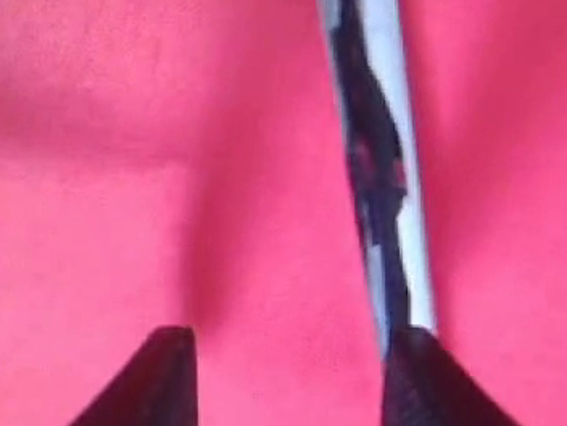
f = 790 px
distance from camera to the point at (x=434, y=212) (cm)? Return JSON.
Answer: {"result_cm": 12.4}
Depth check: is the point at (x=211, y=407) in front of the point at (x=379, y=66) from the camera's point of view? Return JSON.
Answer: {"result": false}
What is the Euclidean distance between the point at (x=211, y=407) and the point at (x=434, y=212) (cm)? Return JSON.
Answer: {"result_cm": 5.0}
Quick one: depth of the point at (x=471, y=139) (cm)? Return JSON.
Answer: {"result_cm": 11.9}
Quick one: depth of the point at (x=23, y=349) (cm)? Return JSON.
Answer: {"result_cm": 13.0}
